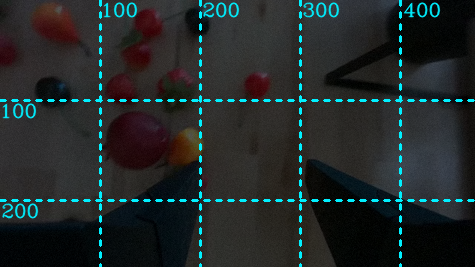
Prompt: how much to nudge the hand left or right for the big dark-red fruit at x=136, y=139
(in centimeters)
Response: left by 8.4 centimeters

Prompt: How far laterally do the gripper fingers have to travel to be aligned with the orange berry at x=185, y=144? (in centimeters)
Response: left by 5.1 centimeters

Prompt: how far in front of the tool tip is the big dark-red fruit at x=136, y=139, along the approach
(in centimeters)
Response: 7.1 centimeters

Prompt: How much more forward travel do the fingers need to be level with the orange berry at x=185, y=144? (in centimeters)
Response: 8.7 centimeters

